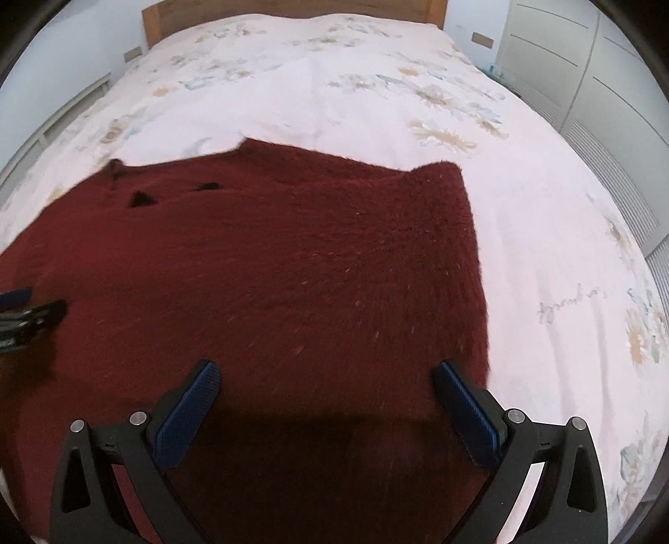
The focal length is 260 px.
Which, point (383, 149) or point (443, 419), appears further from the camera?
point (383, 149)

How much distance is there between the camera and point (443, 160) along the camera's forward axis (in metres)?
0.21

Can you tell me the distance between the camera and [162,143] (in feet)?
0.76

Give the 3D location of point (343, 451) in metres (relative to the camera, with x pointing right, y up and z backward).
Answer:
(0.007, -0.073, -0.096)

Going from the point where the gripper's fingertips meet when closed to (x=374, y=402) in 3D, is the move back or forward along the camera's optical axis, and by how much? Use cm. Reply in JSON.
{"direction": "back", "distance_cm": 2.4}

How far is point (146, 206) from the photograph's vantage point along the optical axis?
6.58 inches

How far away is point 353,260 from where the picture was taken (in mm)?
137

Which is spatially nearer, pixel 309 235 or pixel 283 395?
pixel 283 395

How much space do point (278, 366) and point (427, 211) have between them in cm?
12.2

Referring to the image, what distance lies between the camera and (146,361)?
0.362 feet

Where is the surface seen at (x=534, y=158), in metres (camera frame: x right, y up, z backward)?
(0.299, 0.185, -0.251)

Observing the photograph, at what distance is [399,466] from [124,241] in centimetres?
22.4

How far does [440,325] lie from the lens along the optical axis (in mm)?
117

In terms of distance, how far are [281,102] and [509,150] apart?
31.2cm

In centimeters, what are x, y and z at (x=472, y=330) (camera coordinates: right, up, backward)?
(7.2, -2.3, -11.4)

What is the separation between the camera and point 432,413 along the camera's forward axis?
0.10 m

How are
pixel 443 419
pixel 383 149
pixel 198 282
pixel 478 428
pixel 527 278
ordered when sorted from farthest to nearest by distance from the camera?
1. pixel 383 149
2. pixel 527 278
3. pixel 198 282
4. pixel 443 419
5. pixel 478 428

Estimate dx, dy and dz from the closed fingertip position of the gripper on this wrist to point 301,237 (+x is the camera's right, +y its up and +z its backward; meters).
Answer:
(-0.017, 0.064, -0.016)

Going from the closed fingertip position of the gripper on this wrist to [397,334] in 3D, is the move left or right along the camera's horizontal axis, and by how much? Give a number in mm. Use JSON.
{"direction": "right", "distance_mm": 31}

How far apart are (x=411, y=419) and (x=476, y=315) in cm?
6.1

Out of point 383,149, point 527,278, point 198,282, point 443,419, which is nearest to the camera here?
point 443,419

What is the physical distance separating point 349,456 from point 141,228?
19.9 cm

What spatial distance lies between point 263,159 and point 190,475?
22.1 cm

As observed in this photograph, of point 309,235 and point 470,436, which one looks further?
point 309,235

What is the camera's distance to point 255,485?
8.8 centimetres

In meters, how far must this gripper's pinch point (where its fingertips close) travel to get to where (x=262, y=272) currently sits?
0.06

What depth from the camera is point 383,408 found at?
0.10 m
